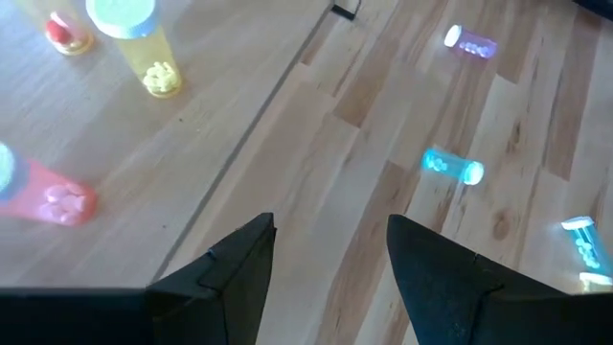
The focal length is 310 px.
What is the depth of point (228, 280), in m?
0.061
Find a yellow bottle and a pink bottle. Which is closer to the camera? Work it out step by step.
Yellow bottle: pixel (126, 18), depth ≈ 13.0 cm
Pink bottle: pixel (463, 39), depth ≈ 41.4 cm
Comparison: 13.0 < 41.4
Answer: yellow bottle
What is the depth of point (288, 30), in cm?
21.4
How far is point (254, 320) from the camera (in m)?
0.080
